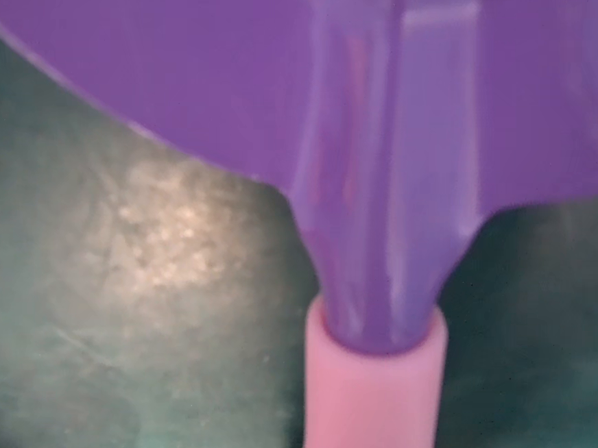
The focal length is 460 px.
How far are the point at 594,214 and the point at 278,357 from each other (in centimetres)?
5.1

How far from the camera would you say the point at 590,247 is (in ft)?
0.193

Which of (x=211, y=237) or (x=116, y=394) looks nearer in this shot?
(x=211, y=237)

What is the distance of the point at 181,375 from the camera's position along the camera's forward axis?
80 millimetres

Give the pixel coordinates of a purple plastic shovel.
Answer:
(394, 44)

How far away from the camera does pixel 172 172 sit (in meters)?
0.059

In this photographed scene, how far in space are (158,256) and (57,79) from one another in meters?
0.023

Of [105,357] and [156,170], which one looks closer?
[156,170]

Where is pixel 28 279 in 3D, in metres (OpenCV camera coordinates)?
(-0.039, 0.008, 0.070)

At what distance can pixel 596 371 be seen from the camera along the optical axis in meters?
0.071

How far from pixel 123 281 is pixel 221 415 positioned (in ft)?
0.105

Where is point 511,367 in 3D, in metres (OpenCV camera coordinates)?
(0.035, 0.022, 0.072)

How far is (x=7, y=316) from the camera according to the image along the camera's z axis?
0.075 meters

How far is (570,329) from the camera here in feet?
0.219

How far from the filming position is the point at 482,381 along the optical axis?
2.94 inches

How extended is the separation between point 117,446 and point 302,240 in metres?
0.063

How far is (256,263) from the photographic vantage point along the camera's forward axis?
2.55 inches
